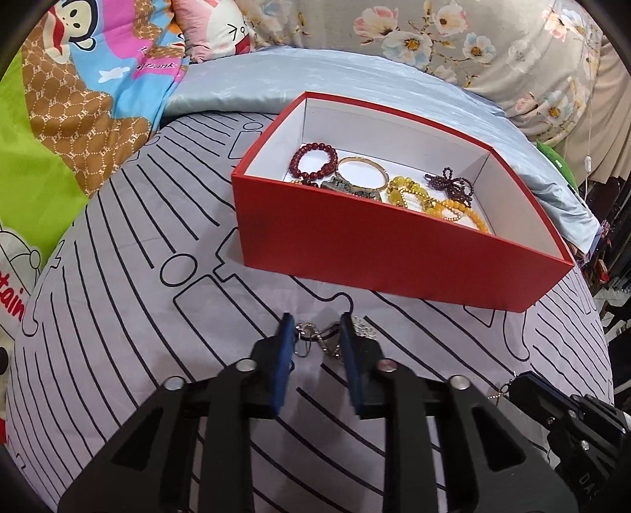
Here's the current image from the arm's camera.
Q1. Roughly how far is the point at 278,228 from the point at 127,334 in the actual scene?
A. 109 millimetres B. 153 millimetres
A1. A.

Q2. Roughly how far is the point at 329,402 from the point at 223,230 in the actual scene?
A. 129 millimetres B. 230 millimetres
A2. A.

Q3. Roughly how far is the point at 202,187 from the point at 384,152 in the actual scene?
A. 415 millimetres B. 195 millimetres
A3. B.

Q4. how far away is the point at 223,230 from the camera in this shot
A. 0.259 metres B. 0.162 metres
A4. B.

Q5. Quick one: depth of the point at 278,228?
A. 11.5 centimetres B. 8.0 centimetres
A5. A.

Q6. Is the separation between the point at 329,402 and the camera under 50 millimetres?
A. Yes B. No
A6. B.

